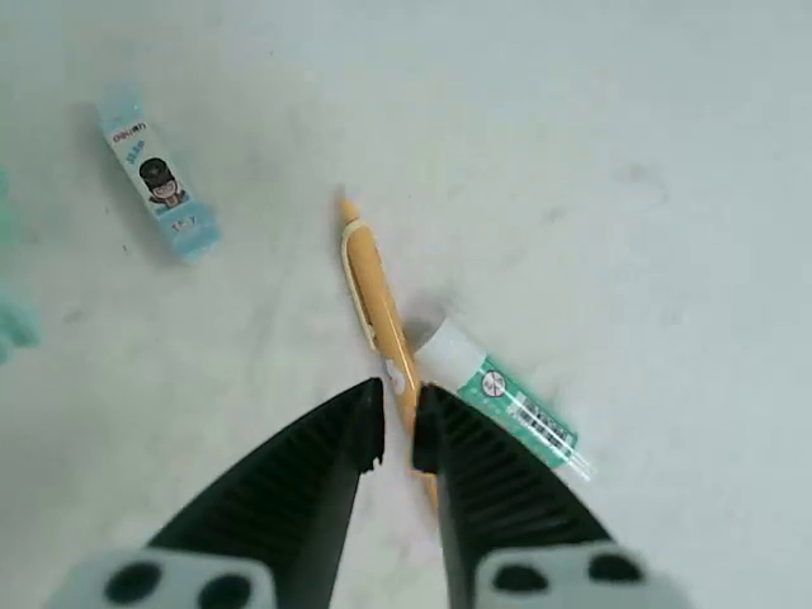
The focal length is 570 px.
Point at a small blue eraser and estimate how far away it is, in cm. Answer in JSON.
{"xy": [187, 222], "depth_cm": 20.2}
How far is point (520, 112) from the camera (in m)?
0.244
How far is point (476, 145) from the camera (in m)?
0.239
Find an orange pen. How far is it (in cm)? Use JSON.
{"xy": [371, 292], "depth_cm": 22.1}
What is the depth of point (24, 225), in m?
0.206
